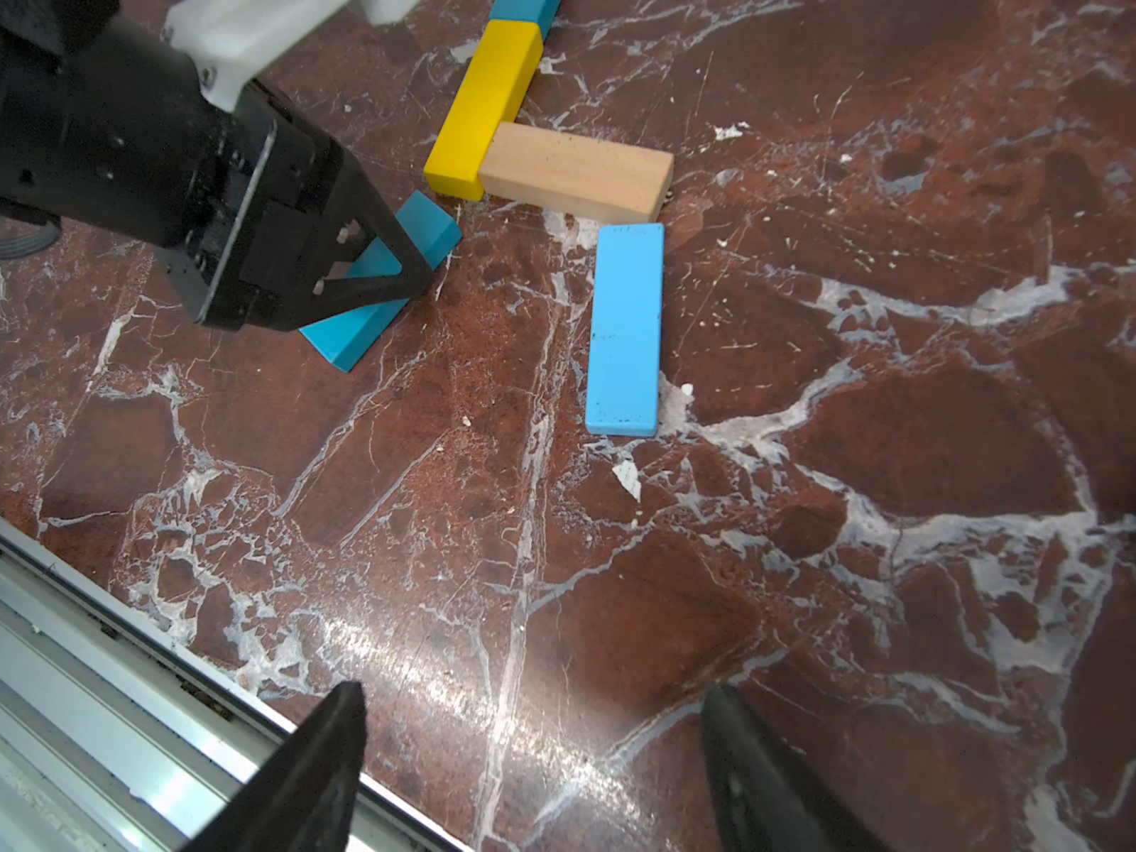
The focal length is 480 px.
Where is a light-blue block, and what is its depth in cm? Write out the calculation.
Position in the image: (627, 291)
Endpoints: (620, 435), (628, 225)
Size in the image = √((628 - 620)² + (435 - 225)²) = 210 px
Actual size ≈ 8.9 cm
Distance = focal length × actual size / size in the image = 480 × 8.9 / 210 = 20.3 cm
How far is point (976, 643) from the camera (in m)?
0.162
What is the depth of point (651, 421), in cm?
19.2
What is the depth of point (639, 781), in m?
0.176
